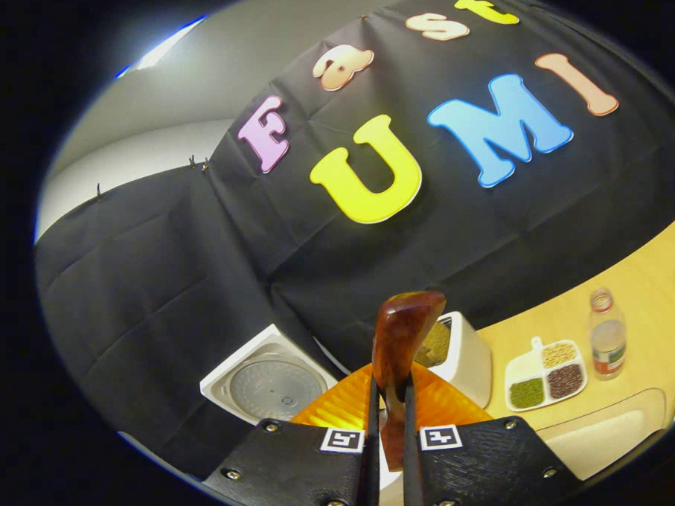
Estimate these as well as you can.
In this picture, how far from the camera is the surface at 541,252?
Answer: Depth: 48.8 cm.
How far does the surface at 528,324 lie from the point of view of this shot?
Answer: The depth is 42.6 cm.
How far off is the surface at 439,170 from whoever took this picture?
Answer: That's 58.6 cm.
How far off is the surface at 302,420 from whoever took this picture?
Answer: 7.7 cm or so.
